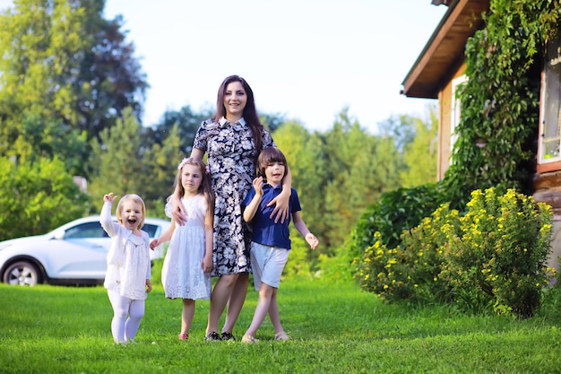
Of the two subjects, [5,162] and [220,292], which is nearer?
[220,292]

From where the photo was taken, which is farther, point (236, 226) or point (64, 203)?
point (64, 203)

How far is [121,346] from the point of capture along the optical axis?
567 centimetres

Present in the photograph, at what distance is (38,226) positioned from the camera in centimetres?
2134

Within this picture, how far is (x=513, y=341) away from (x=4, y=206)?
17506 mm

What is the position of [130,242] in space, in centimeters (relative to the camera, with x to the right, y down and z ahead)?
(-122, 45, 612)

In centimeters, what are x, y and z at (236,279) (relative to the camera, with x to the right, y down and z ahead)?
(-38, 80, 646)

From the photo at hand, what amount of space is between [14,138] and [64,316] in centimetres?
2864

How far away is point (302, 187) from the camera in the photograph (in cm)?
2569

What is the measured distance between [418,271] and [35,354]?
481cm

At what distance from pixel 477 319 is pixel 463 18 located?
5623 millimetres

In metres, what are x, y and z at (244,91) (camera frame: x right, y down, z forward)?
(-0.33, -0.86, 6.73)

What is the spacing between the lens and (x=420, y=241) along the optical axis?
9.03 m

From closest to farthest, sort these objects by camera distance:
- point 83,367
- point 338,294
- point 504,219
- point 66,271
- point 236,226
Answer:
point 83,367 < point 236,226 < point 504,219 < point 338,294 < point 66,271

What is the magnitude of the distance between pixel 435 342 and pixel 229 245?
1893mm

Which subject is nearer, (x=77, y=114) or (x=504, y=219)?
(x=504, y=219)

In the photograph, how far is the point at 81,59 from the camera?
40.4 meters

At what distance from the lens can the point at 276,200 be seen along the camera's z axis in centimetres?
644

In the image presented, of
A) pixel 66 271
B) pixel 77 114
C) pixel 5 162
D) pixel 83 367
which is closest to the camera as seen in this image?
pixel 83 367

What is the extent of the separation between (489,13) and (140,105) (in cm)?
3385

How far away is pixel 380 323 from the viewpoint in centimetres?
794

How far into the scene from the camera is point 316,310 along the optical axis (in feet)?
31.8

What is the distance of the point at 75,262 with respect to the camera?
16062 millimetres
